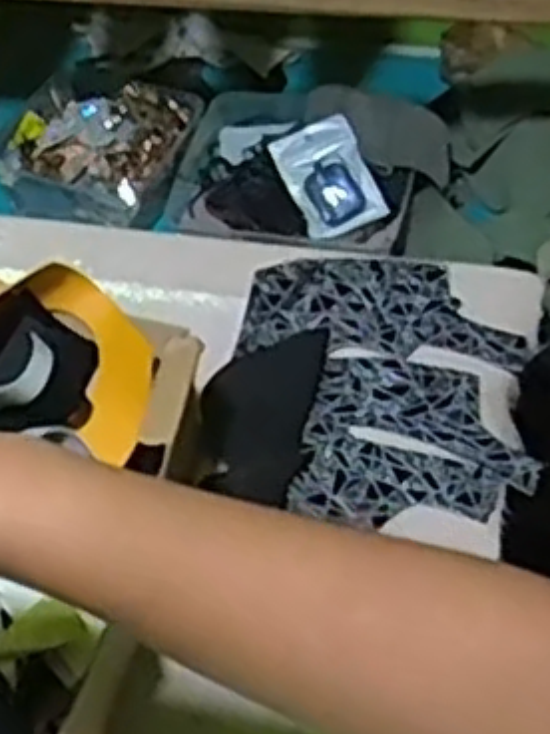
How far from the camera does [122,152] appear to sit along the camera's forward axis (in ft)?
3.39

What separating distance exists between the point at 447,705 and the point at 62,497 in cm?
12.9

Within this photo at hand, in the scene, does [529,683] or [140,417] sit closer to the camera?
[529,683]

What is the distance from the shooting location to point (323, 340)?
78.9cm

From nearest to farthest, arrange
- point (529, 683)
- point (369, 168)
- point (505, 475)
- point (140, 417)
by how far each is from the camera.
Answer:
1. point (529, 683)
2. point (140, 417)
3. point (505, 475)
4. point (369, 168)

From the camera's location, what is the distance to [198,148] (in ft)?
3.48

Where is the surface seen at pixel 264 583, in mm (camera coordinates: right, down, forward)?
(-4, 65, 364)

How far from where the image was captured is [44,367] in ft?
2.04

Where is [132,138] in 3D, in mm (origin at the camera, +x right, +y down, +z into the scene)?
(-127, -203, 1044)

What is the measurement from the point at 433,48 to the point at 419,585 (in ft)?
3.08

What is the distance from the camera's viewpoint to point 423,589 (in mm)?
375

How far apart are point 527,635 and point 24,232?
0.59 metres

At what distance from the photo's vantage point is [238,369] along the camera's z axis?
773 millimetres

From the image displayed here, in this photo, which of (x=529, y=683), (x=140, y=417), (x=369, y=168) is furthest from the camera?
(x=369, y=168)

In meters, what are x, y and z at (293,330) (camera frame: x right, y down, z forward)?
(0.012, -0.025, 0.791)

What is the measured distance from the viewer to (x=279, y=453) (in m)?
0.74

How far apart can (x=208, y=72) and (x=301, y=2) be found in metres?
0.34

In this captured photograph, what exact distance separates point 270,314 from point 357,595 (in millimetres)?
441

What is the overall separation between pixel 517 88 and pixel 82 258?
1.463 ft

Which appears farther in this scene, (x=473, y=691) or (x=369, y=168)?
(x=369, y=168)

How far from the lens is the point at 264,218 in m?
0.98

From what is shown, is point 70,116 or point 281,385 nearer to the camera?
point 281,385

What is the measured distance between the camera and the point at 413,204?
39.22 inches
